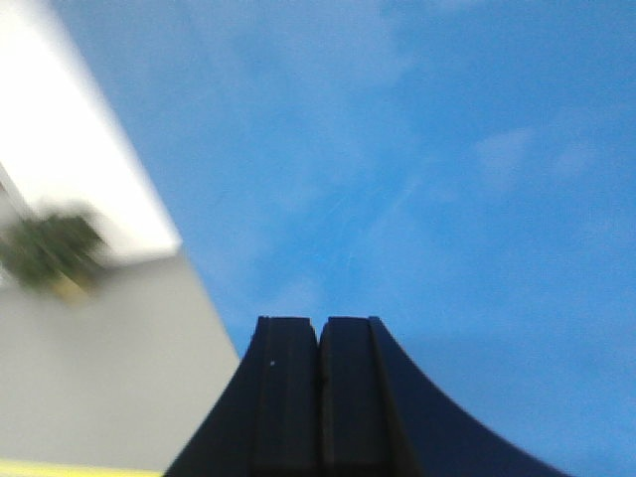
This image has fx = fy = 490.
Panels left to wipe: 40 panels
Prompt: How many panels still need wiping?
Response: There are 40 panels left to wipe.

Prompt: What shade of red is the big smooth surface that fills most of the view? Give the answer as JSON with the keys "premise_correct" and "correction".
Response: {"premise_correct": false, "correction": "The big smooth surface is blue, not red."}

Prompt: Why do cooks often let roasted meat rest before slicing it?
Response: Resting helps the meat keep more of its juices when it is cut.

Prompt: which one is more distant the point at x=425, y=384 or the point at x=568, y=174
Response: I think the point at x=568, y=174.

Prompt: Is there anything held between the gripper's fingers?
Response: No, the two dark fingers are closed together with nothing visible between them.

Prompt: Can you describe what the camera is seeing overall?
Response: A smooth blue surface with faint lighter smudges fills most of the view, and two dark gripper fingers reach in from the bottom. On the left there is a plain grey area, with a blurry dark green clump and a bright white patch further back. A thin strip of yellow shows at the bottom left.

